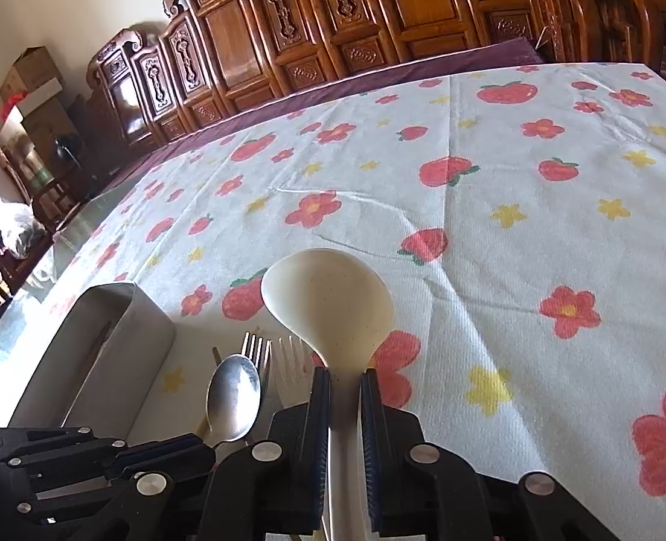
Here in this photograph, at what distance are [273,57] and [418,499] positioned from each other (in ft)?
4.596

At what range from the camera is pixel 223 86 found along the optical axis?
1310 mm

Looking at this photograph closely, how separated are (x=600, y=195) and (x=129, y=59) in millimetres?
1888

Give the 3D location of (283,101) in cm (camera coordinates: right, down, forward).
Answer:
(-17.1, -58.0, 117.4)

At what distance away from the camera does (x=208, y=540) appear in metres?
0.048

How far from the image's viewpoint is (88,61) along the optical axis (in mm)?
1446

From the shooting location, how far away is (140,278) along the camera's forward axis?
1.320ft

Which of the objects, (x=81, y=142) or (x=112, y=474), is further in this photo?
(x=81, y=142)

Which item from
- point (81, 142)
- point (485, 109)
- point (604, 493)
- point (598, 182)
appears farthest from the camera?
point (81, 142)

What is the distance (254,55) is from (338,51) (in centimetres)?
33.1

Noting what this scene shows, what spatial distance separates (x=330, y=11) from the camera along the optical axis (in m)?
1.018

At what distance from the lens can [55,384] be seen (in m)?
0.275

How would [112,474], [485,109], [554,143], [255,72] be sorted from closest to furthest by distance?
[112,474], [554,143], [485,109], [255,72]

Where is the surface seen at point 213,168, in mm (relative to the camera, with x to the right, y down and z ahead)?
(-195, -167, 570)

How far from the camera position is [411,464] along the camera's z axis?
72 mm

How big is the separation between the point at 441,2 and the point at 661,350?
1147 mm

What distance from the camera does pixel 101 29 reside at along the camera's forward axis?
1300mm

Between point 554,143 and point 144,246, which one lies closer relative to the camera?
point 554,143

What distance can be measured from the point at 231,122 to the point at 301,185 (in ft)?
3.423

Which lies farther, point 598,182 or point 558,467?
point 598,182

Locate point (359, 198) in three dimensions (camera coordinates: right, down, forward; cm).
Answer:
(2.4, -6.5, 33.1)

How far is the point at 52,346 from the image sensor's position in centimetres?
28.0

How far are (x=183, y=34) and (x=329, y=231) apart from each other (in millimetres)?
1457
